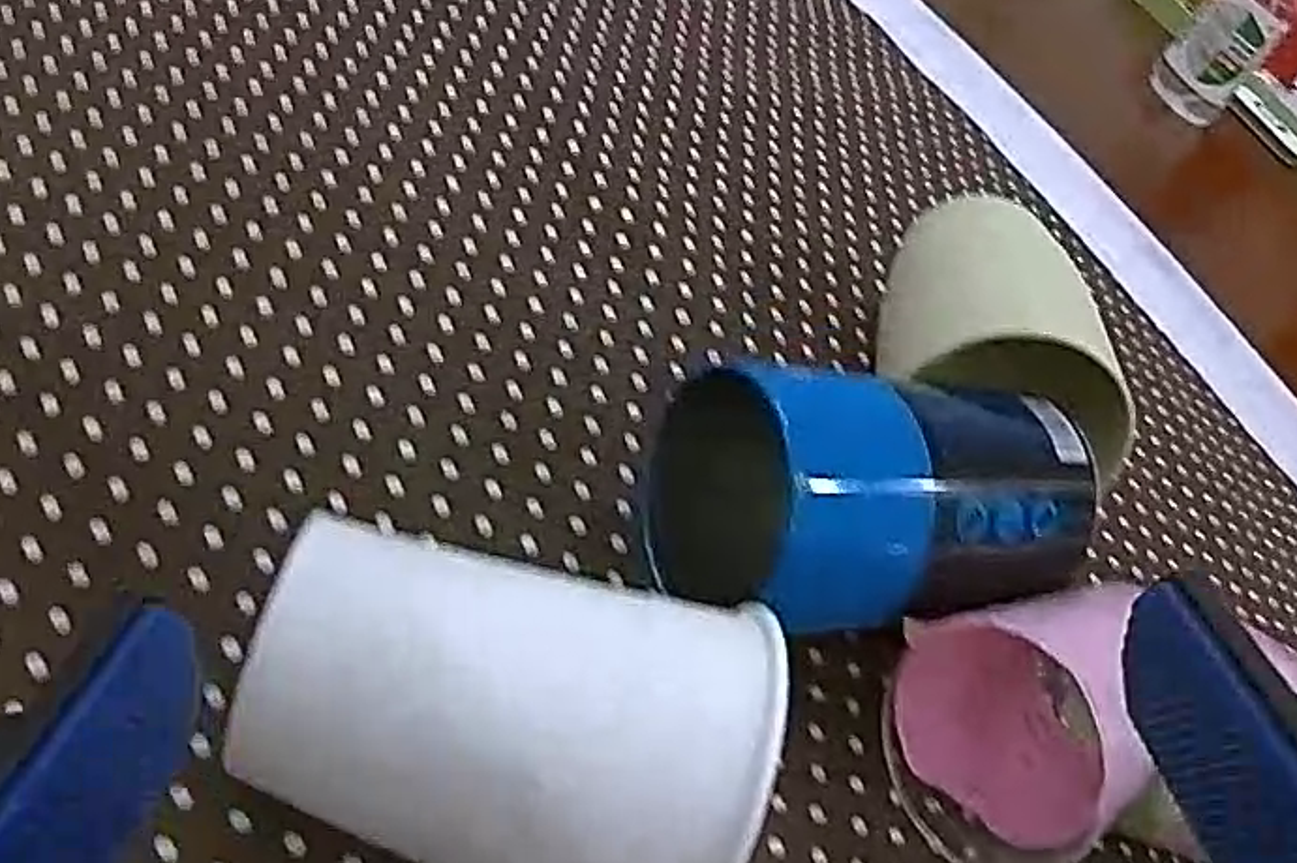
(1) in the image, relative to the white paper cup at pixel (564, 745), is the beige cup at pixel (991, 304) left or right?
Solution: Right
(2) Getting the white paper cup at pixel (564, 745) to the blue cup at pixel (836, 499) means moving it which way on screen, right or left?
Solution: Right
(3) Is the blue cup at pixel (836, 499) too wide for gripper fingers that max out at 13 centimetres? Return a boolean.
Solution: False
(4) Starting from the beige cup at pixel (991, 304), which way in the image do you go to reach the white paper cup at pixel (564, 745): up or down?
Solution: Down
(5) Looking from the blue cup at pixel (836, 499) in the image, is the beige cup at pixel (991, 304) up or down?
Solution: Up
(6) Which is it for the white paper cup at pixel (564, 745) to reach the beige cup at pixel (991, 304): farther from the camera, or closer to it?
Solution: Farther
